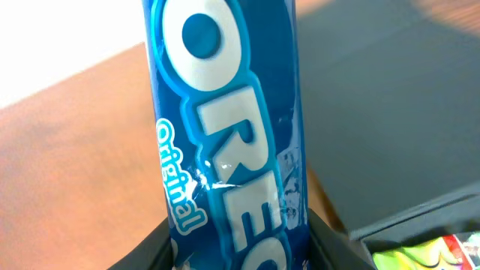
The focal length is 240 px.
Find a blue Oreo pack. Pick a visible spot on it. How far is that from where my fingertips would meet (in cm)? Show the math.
Where the fingertips would meet: at (239, 221), depth ≈ 9.5 cm
Blue Oreo pack: at (222, 41), depth ≈ 6.3 cm
Forward = object depth - fingertip depth = 6.3 - 9.5 = -3.2 cm
Right of the fingertips ≈ -0.4 cm
Down from the fingertips ≈ -5.8 cm
Total distance = √(forward² + right² + down²) = √((-3.2)² + (-0.4)² + (-5.8)²) = 6.6 cm
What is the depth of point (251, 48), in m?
0.065
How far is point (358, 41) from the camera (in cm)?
28.7
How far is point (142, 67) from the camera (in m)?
0.343
